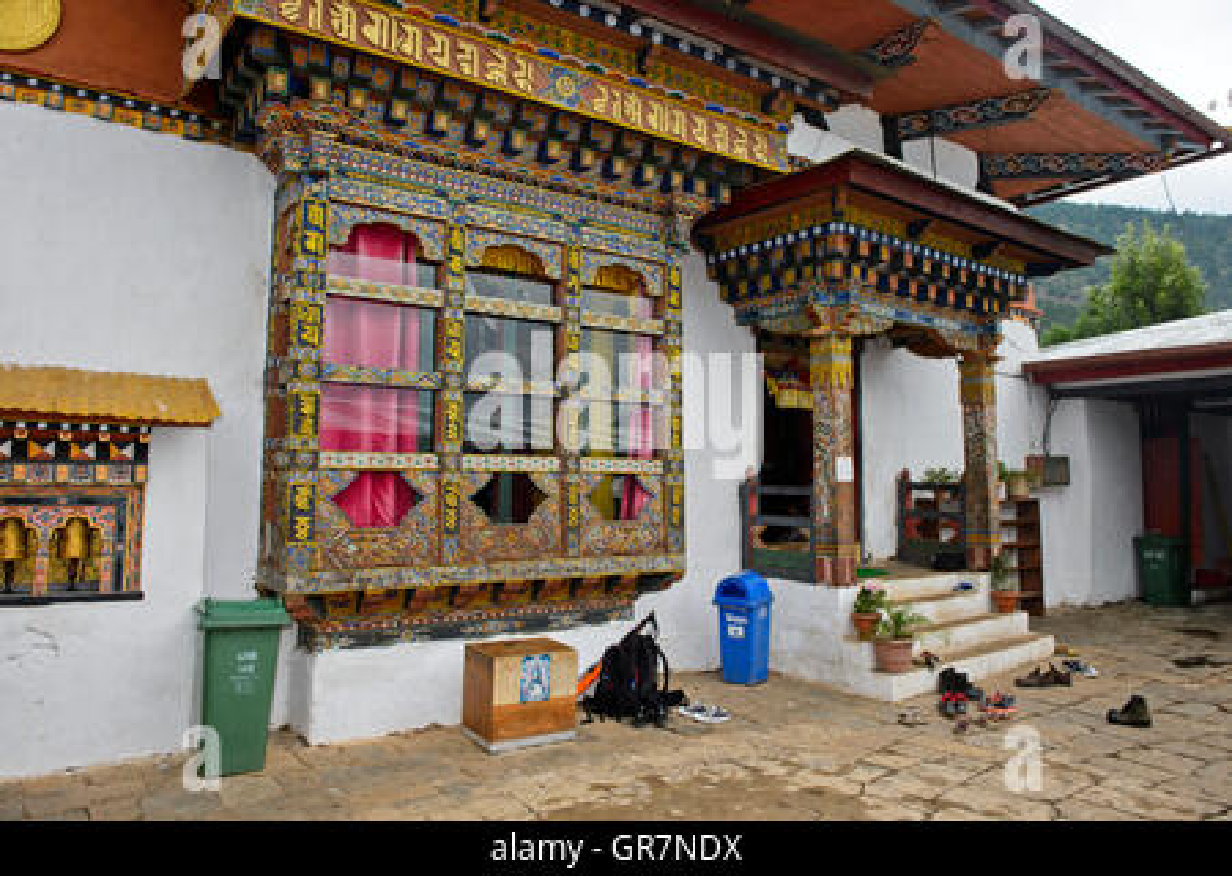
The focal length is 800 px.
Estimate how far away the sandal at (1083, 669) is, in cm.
758.6
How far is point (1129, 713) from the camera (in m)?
5.867
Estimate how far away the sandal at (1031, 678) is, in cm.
711.7
